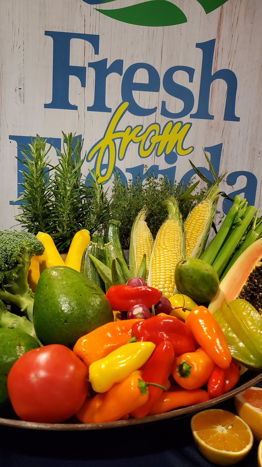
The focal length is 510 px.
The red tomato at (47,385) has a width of 8.8 centimetres.
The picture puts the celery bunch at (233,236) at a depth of 91.5 centimetres.
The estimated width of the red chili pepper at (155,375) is 3.0 centimetres.
